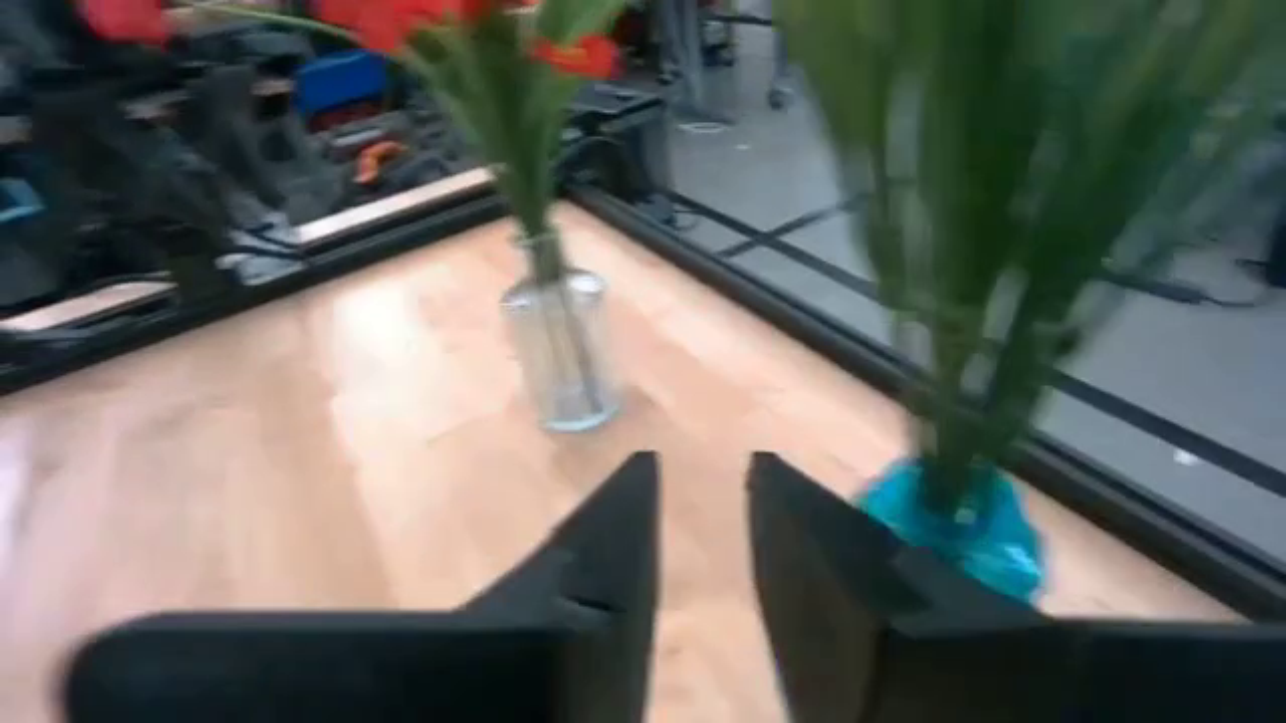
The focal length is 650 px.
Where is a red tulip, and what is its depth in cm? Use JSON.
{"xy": [587, 59], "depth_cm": 24.4}
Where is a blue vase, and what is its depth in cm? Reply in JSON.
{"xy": [985, 539], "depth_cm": 16.3}
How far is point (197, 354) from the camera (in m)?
0.564
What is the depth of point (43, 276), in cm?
218.1
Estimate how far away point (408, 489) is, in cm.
39.4
